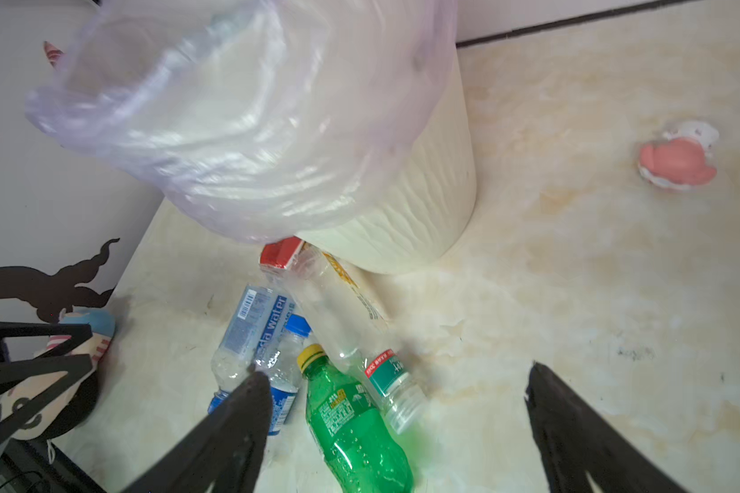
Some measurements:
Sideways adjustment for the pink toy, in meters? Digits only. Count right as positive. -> 0.262
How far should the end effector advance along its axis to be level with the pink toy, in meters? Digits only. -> 0.219
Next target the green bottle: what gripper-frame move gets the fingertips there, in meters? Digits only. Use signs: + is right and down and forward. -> [-0.045, 0.198, 0.109]
